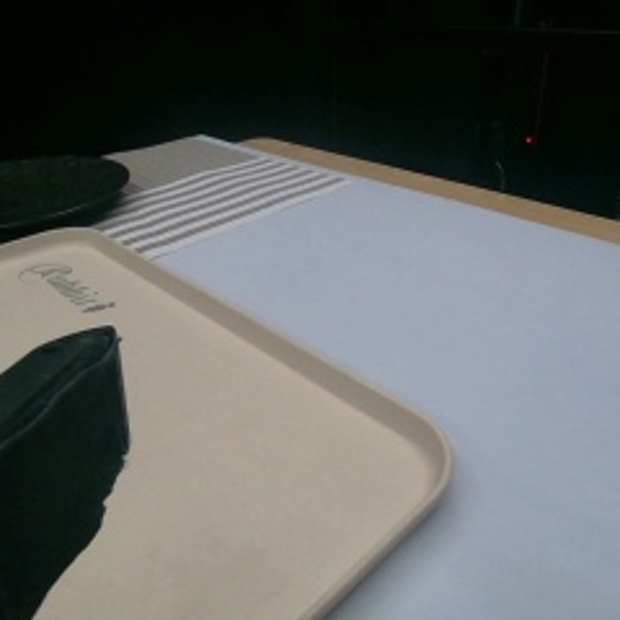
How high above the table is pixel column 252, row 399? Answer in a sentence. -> Its height is 0.0cm.
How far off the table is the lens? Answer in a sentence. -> The camera is at 18.2cm.
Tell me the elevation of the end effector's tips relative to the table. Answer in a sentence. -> The drop is 11.9cm.
